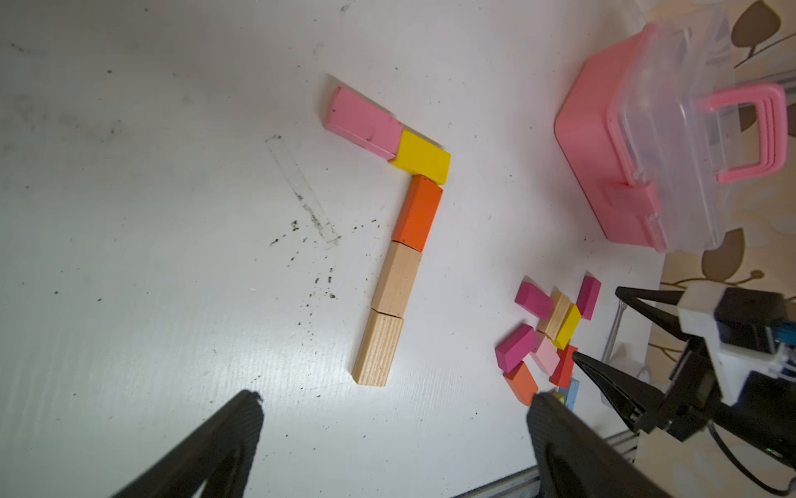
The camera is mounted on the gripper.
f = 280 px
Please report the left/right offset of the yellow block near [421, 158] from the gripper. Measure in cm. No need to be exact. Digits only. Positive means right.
2
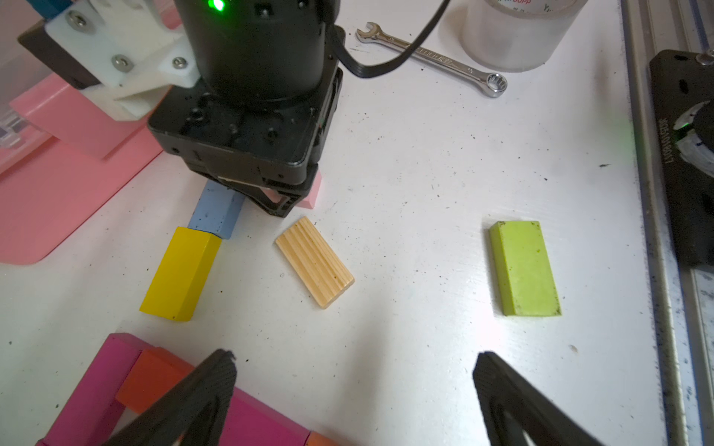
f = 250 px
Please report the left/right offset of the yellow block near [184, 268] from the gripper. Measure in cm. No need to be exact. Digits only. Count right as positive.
-12
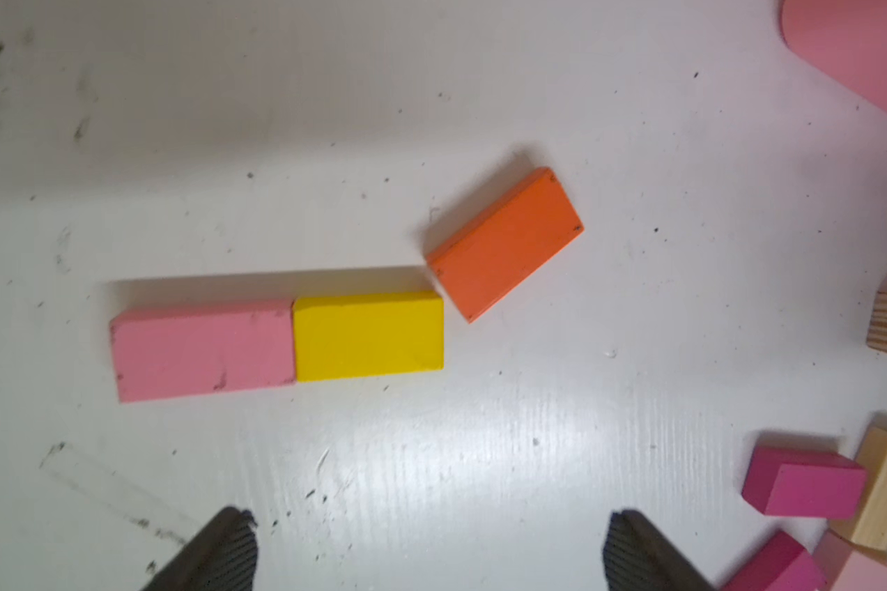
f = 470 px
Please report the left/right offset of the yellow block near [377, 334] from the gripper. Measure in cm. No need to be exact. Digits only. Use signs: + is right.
-2
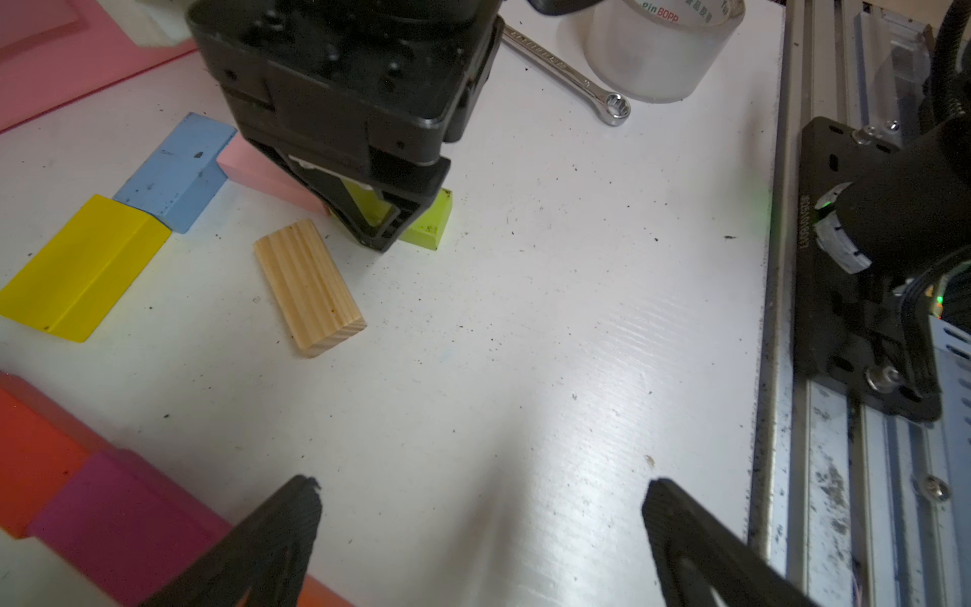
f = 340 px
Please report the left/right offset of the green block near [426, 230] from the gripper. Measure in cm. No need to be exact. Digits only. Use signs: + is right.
-3
